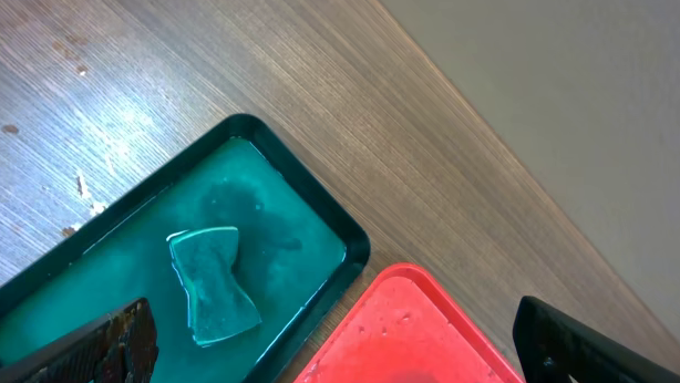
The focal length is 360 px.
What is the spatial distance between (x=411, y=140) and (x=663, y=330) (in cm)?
53.2

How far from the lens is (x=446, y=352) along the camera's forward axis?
0.40 m

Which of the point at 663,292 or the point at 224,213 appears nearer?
the point at 224,213

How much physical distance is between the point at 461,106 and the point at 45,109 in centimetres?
47.0

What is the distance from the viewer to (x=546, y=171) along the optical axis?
510 millimetres

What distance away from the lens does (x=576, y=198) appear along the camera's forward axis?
0.51m

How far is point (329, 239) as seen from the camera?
372 mm

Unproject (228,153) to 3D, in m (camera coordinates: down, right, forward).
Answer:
(-0.037, -0.109, 0.350)

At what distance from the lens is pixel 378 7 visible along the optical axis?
48.4 centimetres

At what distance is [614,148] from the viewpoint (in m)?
0.43

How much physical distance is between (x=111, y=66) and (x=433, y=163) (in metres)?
0.36

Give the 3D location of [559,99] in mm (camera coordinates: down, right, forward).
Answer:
(-110, 262, 428)

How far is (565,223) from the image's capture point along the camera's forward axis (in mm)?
539

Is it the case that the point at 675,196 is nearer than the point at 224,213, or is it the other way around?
the point at 224,213

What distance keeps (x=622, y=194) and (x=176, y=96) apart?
547 millimetres

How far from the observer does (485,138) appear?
1.673 feet

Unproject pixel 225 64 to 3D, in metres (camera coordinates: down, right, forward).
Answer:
(-0.134, -0.121, 0.375)

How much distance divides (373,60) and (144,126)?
0.28 metres

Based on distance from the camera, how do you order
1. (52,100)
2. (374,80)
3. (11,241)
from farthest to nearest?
(374,80) > (52,100) > (11,241)

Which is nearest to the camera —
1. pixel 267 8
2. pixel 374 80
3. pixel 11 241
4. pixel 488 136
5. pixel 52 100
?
pixel 11 241

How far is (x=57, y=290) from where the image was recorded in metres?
0.27

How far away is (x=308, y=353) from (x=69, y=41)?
1.183 ft

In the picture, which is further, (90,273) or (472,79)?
(472,79)
